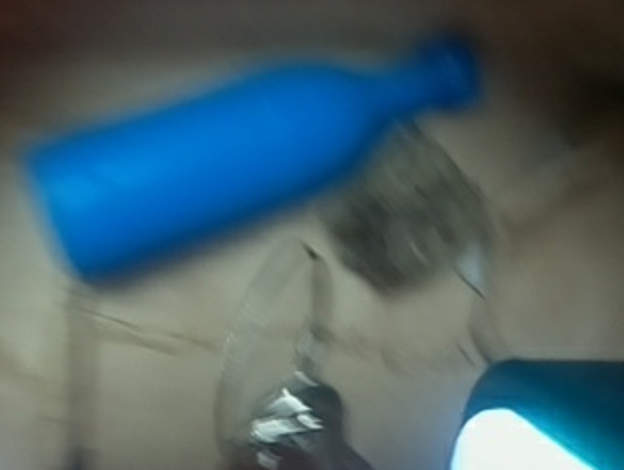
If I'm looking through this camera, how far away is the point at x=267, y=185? Approximately 14.9cm.
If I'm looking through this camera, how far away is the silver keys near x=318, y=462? Approximately 16.3cm.
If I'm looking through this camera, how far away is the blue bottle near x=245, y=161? Approximately 14.5cm.
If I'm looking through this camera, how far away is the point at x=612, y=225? Approximately 18.2cm.
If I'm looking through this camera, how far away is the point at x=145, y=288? Approximately 16.4cm.
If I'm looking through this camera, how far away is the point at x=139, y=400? Approximately 16.0cm.
